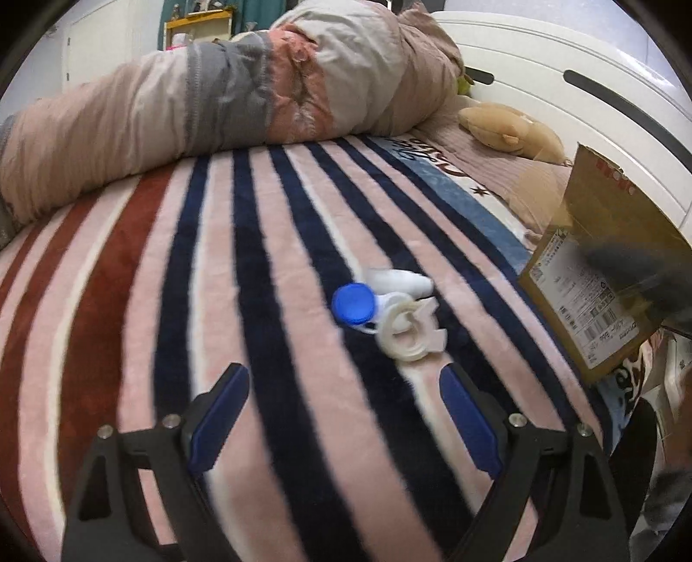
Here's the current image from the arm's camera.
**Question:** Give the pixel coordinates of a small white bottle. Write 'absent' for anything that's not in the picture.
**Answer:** 400,279

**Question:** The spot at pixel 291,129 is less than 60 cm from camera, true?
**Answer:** yep

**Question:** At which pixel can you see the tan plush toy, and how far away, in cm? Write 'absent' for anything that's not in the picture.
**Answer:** 510,127, 36.5 cm

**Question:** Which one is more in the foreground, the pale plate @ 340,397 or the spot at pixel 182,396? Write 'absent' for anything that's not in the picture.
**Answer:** absent

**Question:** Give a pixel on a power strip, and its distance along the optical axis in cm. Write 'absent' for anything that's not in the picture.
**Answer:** absent

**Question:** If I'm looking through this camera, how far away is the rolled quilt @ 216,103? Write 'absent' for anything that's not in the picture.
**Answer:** 31.6 cm

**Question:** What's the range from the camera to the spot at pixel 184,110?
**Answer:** 29.3 cm

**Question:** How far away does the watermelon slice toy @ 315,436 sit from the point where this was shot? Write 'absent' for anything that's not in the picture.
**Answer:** absent

